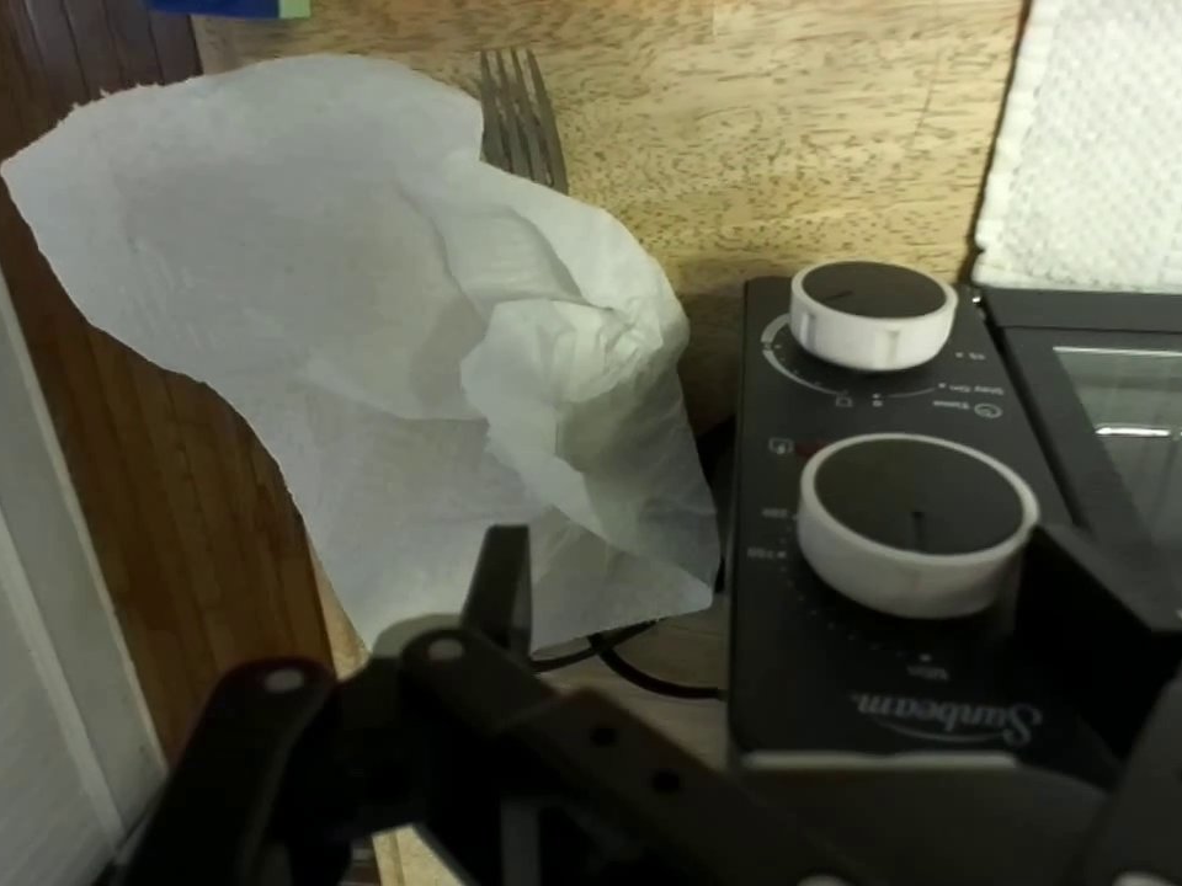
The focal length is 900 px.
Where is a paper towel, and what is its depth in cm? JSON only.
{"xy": [365, 284], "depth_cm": 30.1}
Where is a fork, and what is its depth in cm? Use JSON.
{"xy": [523, 129], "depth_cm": 30.1}
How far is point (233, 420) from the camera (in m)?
1.494
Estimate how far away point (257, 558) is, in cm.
162.0
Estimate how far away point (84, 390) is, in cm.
151.2
